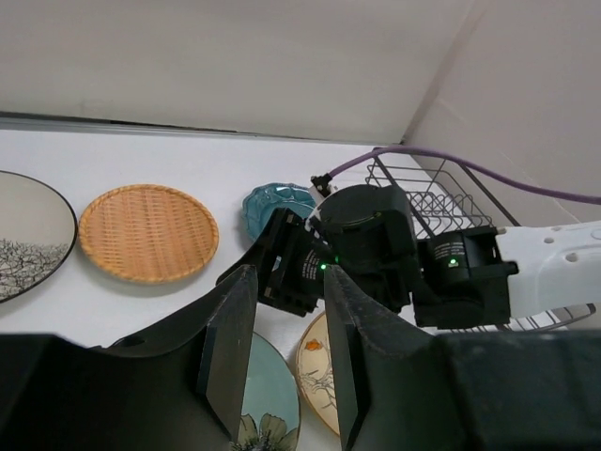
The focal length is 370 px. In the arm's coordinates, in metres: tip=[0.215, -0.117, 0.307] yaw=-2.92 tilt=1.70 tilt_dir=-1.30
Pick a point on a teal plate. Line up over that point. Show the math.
Teal plate: at (269, 422)
Where the gripper would land: below the image
Error right in the image ≈ 0.075 m
Error up in the image ≈ 0.049 m
Image right, in the arm's axes = (cos(yaw), sin(yaw)) = (cos(-2.92), sin(-2.92)) = (-0.976, -0.220)
Image up, in the arm's axes = (-sin(yaw), cos(yaw)) = (0.220, -0.976)
Move = error right × image right + error up × image up = 0.075 × (-0.976, -0.220) + 0.049 × (0.220, -0.976) = (-0.062, -0.064) m
Goal = tip + move = (0.215, -0.117) + (-0.062, -0.064) = (0.153, -0.181) m
Length of the move = √((-0.062)² + (-0.064)²) = 0.089 m
Already lined up (within 0.02 m)? 0.089 ≥ 0.02, so no
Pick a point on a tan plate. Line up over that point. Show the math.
Tan plate: at (148, 234)
Where the gripper would land: below the image
Error right in the image ≈ -0.116 m
Error up in the image ≈ 0.269 m
Image right, in the arm's axes = (cos(yaw), sin(yaw)) = (cos(-2.92), sin(-2.92)) = (-0.976, -0.220)
Image up, in the arm's axes = (-sin(yaw), cos(yaw)) = (0.220, -0.976)
Move = error right × image right + error up × image up = -0.116 × (-0.976, -0.220) + 0.269 × (0.220, -0.976) = (0.172, -0.237) m
Goal = tip + move = (0.215, -0.117) + (0.172, -0.237) = (0.387, -0.354) m
Length of the move = √(0.172² + (-0.237)²) = 0.293 m
Already lined up (within 0.02 m)? 0.293 ≥ 0.02, so no
